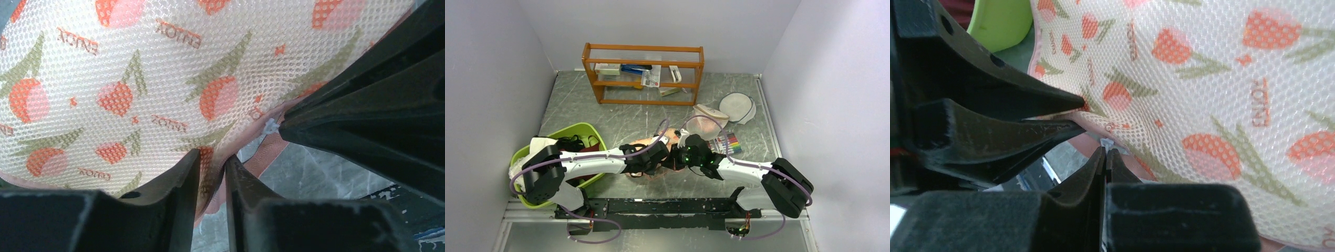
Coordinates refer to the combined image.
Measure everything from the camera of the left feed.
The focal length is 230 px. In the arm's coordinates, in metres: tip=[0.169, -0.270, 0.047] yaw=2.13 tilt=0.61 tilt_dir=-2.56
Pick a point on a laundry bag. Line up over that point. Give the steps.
Laundry bag: pixel (157, 68)
Spot straight below the gripper: (212, 153)
Gap right in the image ≈ -0.029 m
Gap up in the image ≈ 0.054 m
Image right, in the arm's axes = (cos(yaw), sin(yaw)) = (cos(2.13), sin(2.13)) = (-0.531, 0.848)
Image up, in the arm's axes = (-sin(yaw), cos(yaw)) = (-0.848, -0.531)
Move = gap right × image right + gap up × image up = -0.029 × (-0.531, 0.848) + 0.054 × (-0.848, -0.531) = (-0.030, -0.053) m
New position = tip + move = (0.169, -0.270) + (-0.030, -0.053) = (0.139, -0.323) m
Length of the move = √((-0.030)² + (-0.053)²) = 0.061 m
Lined up to begin with (within 0.02 m)? 0.061 ≥ 0.02, so no
